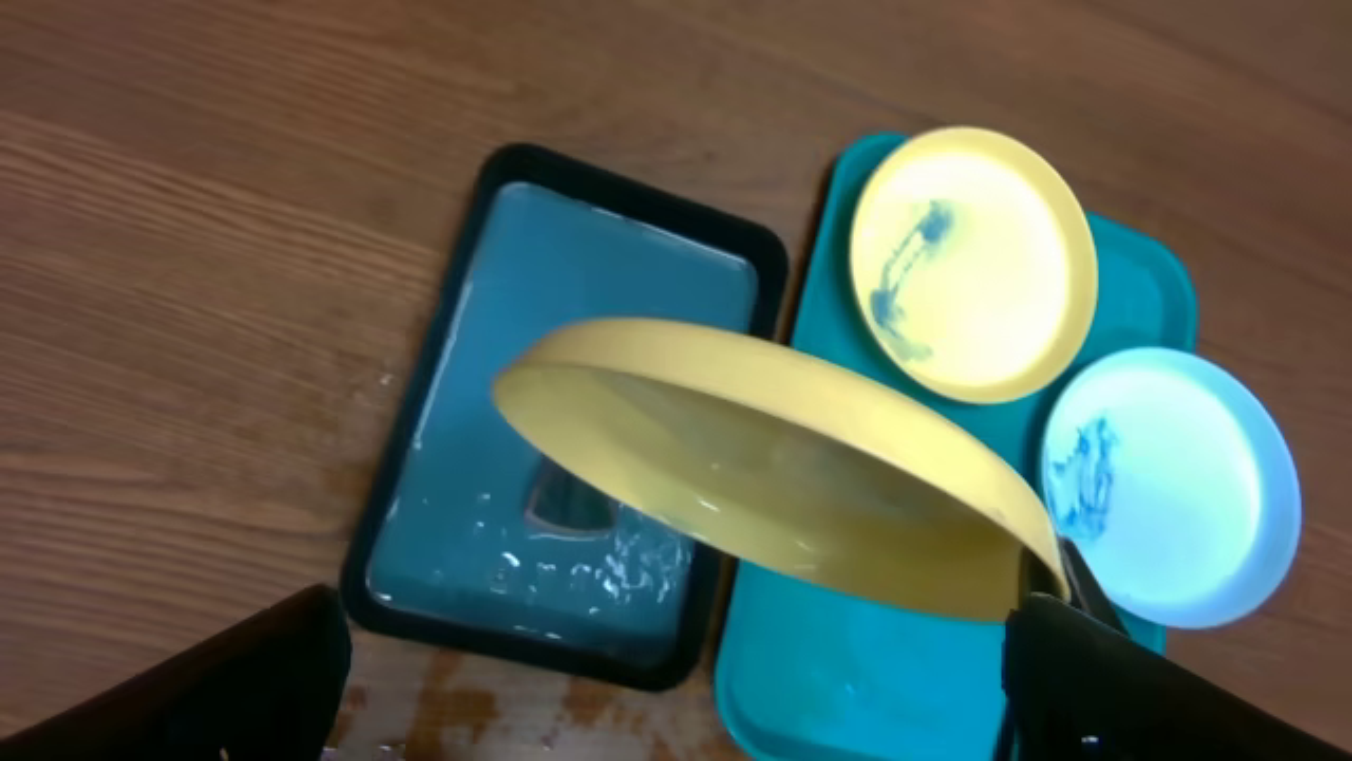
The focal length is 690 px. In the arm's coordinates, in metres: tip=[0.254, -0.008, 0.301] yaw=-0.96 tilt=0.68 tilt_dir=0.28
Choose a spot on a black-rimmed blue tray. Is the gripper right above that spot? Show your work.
Black-rimmed blue tray: pixel (550, 299)
Where the gripper would land: (539, 536)
Gap right in the image ~ 0.000 m
Gap up in the image ~ 0.138 m
Image right, in the arm's axes = (cos(yaw), sin(yaw)) = (cos(-0.96), sin(-0.96)) = (0.574, -0.819)
Image up, in the arm's axes = (-sin(yaw), cos(yaw)) = (0.819, 0.574)
Move = gap right * image right + gap up * image up = 0.000 * (0.574, -0.819) + 0.138 * (0.819, 0.574) = (0.113, 0.079) m
New position = tip + move = (0.254, -0.008) + (0.113, 0.079) = (0.367, 0.071) m
Length of the move = sqrt(0.113**2 + 0.079**2) = 0.138 m
Lined up (within 0.02 m)? 0.138 >= 0.02, so no
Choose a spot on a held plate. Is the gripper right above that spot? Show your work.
Held plate: pixel (782, 476)
Where the gripper would land: (539, 536)
Gap right in the image ~ 0.076 m
Gap up in the image ~ 0.028 m
Image right, in the arm's axes = (cos(yaw), sin(yaw)) = (cos(-0.96), sin(-0.96)) = (0.574, -0.819)
Image up, in the arm's axes = (-sin(yaw), cos(yaw)) = (0.819, 0.574)
Move = gap right * image right + gap up * image up = 0.076 * (0.574, -0.819) + 0.028 * (0.819, 0.574) = (0.067, -0.046) m
New position = tip + move = (0.254, -0.008) + (0.067, -0.046) = (0.321, -0.054) m
Length of the move = sqrt(0.067**2 + (-0.046)**2) = 0.081 m
Lined up (within 0.02 m)? 0.081 >= 0.02, so no
